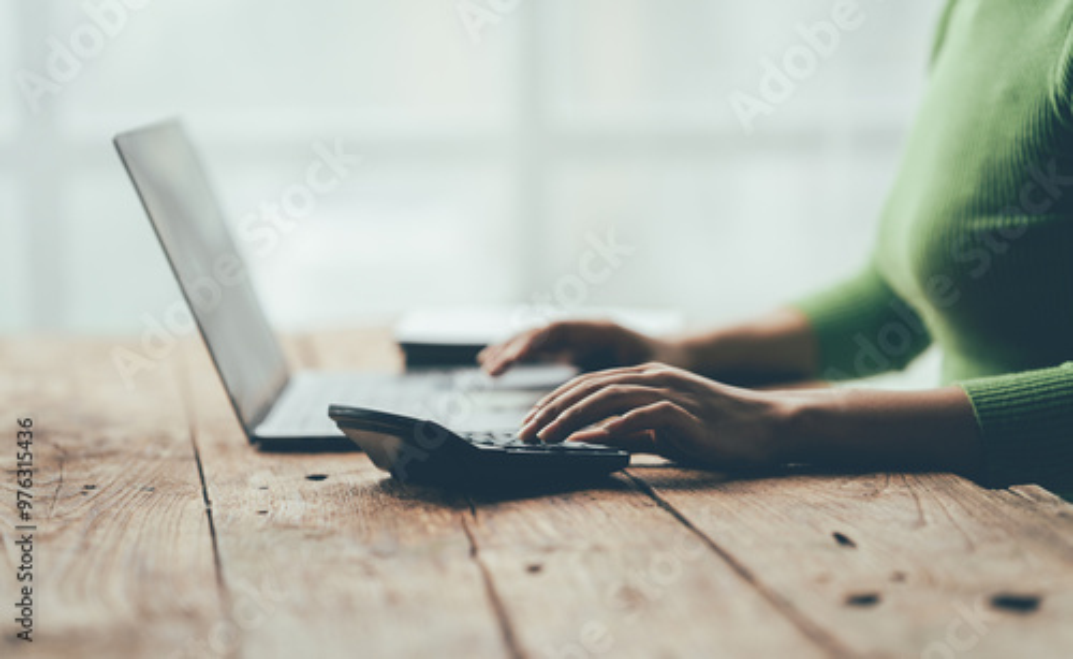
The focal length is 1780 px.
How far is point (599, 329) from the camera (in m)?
1.353
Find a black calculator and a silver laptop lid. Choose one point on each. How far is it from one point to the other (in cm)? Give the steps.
Black calculator: at (468, 451), depth: about 104.7 cm
Silver laptop lid: at (207, 265), depth: about 123.6 cm
Gap across the image: about 22.1 cm
Depth gap = 123.6 - 104.7 = 18.9 cm
Straight-line distance = sqrt(gap across the image^2 + depth gap^2) = sqrt(22.1^2 + 18.9^2) = 29.1 cm
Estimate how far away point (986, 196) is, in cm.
123.3
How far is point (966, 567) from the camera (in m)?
0.927
